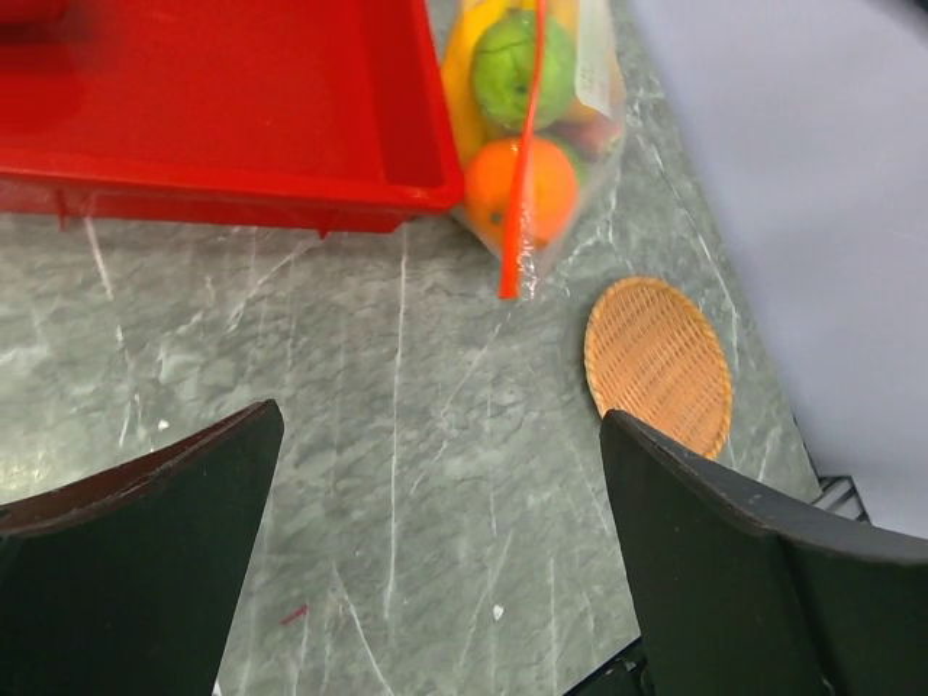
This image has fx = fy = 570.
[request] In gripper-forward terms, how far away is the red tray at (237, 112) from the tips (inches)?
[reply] 11.1
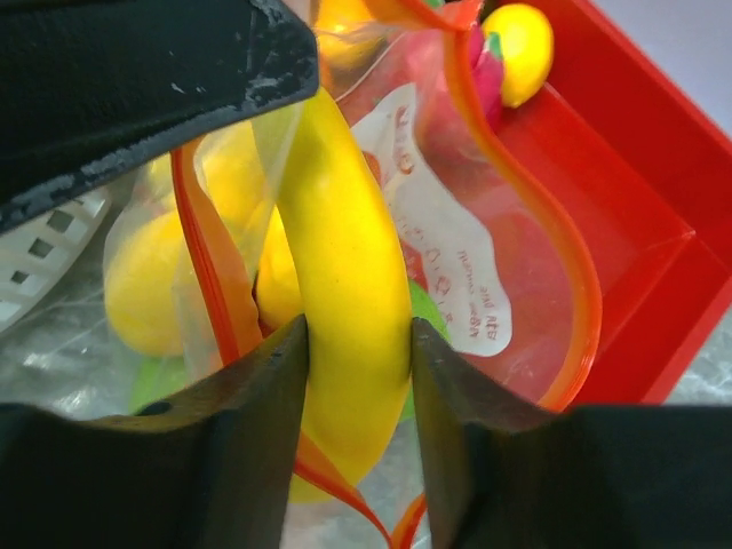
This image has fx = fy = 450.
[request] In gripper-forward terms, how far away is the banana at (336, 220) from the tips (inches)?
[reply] 0.3
